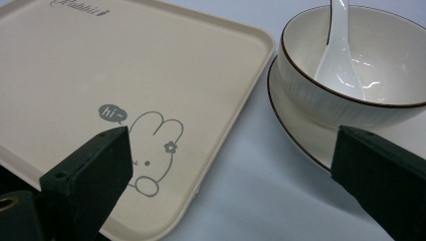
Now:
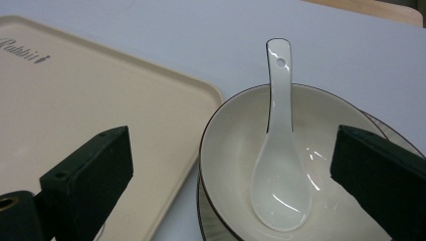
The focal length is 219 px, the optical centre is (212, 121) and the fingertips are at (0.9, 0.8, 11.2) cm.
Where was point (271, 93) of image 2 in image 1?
[332, 12]
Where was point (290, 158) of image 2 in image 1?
[346, 63]
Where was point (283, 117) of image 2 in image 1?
[341, 31]
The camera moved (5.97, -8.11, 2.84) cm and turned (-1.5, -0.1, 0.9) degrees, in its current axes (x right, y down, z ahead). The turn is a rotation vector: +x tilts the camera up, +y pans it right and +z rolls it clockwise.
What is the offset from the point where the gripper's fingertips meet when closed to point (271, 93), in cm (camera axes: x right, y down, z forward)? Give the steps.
Same point in image 1: (332, 12)
Lens distortion: small
Without the rotation = (332, 12) rotated by (1.5, 0.1, -0.9) degrees = (332, 3)
Shift in y = 3 − 93 = -90 px
Pixels from centre = 3 − 121 = -118 px
Depth = (focal length × move down − pixels from centre × move ahead) ÷ shift = (219 × (-8.11) − (-118) × 2.84) ÷ (-90) = (-1776.09 − (-335.12)) ÷ (-90) = -1440.97 ÷ (-90) = 16.0 cm
Right of the camera = (x − centre x) × depth ÷ focal length = (271 − 212) × 16.0 ÷ 219 = 4.3 cm
Down from the camera = (y − centre y) × depth ÷ focal length = (93 − 121) × 16.0 ÷ 219 = -2.0 cm
From the fingertips = (right, down, depth) − fingertips = (4.3, -2.0, 16.0) − (0.9, 0.8, 11.2) = (3.4, -2.8, 4.8) cm
Would the fingertips close on that exact spot? no
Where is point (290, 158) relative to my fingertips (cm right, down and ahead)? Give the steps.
Same point in image 1: (346, 63)
Lens distortion: small
Without the rotation = (346, 63) rotated by (1.5, 0.1, -0.9) degrees = (347, 55)
Shift in y = 55 − 158 = -103 px
Pixels from centre = 55 − 121 = -66 px
Depth = (focal length × move down − pixels from centre × move ahead) ÷ shift = (219 × (-8.11) − (-66) × 2.84) ÷ (-103) = (-1776.09 − (-187.44)) ÷ (-103) = -1588.65 ÷ (-103) = 15.4 cm
Right of the camera = (x − centre x) × depth ÷ focal length = (290 − 212) × 15.4 ÷ 219 = 5.5 cm
Down from the camera = (y − centre y) × depth ÷ focal length = (158 − 121) × 15.4 ÷ 219 = 2.6 cm
From the fingertips = (right, down, depth) − fingertips = (5.5, 2.6, 15.4) − (0.9, 0.8, 11.2) = (4.6, 1.8, 4.2) cm
Would the fingertips close on that exact spot? no
